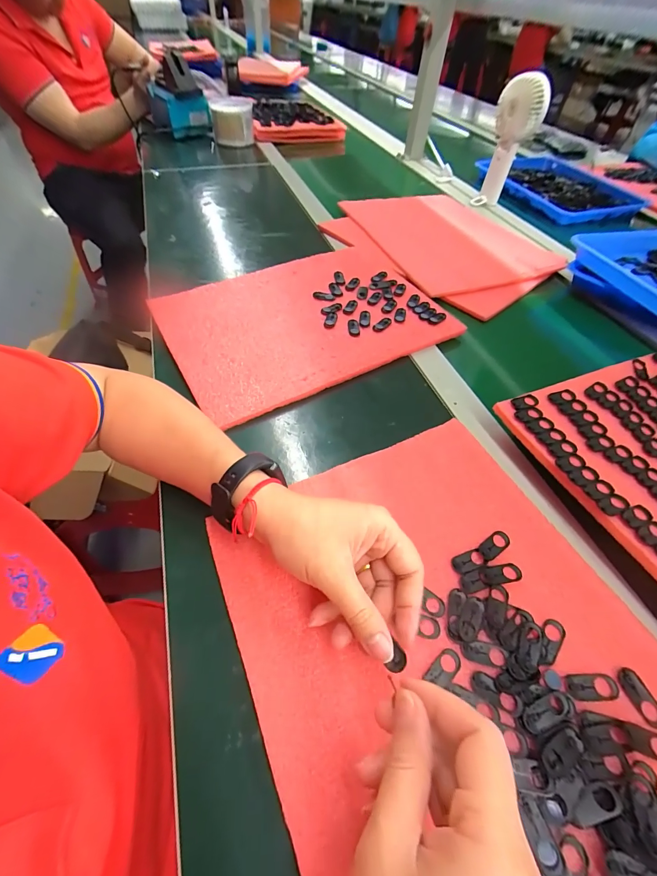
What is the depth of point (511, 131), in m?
0.662
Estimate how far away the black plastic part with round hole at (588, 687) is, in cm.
22.9
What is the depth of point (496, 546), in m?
0.280
